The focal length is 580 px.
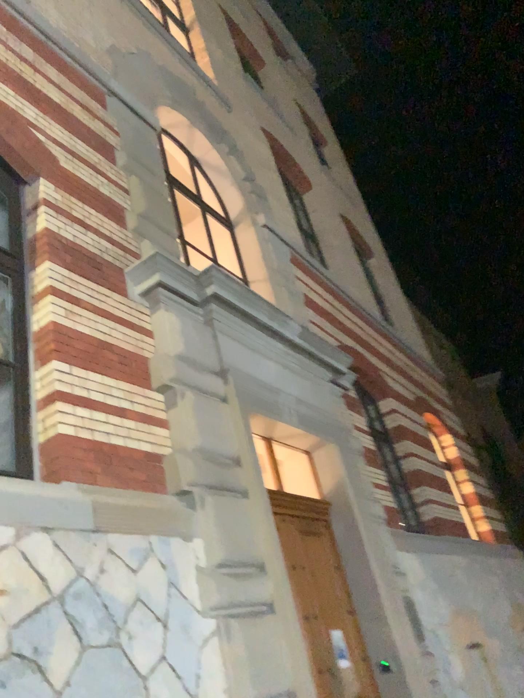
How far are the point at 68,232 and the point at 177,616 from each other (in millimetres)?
2793

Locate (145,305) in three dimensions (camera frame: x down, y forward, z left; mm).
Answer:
(-286, 4543, 910)

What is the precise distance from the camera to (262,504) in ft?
14.0

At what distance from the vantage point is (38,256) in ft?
13.6

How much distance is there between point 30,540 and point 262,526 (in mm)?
1853

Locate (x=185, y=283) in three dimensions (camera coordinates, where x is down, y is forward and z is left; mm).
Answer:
(-486, 4828, 626)

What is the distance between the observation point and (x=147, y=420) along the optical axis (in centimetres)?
395

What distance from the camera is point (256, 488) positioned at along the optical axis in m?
4.36

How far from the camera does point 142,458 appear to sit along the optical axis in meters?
3.74

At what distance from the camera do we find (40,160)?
4465mm

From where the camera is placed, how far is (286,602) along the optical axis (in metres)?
3.85

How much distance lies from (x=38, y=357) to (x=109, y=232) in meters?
1.41

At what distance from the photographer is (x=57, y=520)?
9.34 ft

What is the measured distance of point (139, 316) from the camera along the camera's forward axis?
4445mm

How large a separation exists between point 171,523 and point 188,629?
604mm

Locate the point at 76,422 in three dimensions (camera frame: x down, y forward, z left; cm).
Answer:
(48, 346, 110)

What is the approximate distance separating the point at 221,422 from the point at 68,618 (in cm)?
195

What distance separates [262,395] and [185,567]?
70.1 inches
